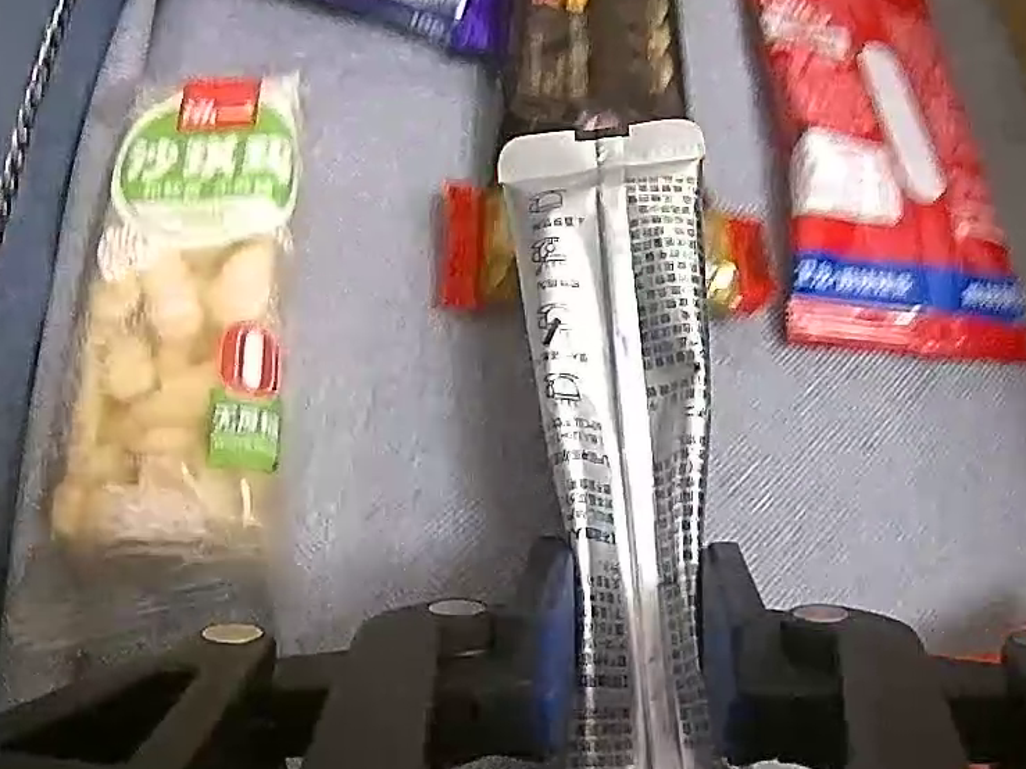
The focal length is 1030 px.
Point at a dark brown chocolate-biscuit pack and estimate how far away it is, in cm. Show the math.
Location: (597, 14)
Edges: (508, 9), (679, 9)
Size in pixels = 679 − 508 = 171 px
Real size ≈ 4.4 cm
Depth = focal length × real size ÷ size in pixels = 1030 × 4.4 ÷ 171 = 26.5 cm
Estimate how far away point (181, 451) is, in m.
0.158
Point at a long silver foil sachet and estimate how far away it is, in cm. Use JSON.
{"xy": [618, 389], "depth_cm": 16.3}
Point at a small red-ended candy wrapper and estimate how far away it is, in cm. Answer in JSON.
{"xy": [465, 253], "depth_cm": 21.5}
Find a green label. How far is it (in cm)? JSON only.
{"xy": [207, 165], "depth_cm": 19.0}
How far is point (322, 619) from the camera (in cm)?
17.3
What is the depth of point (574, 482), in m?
0.151
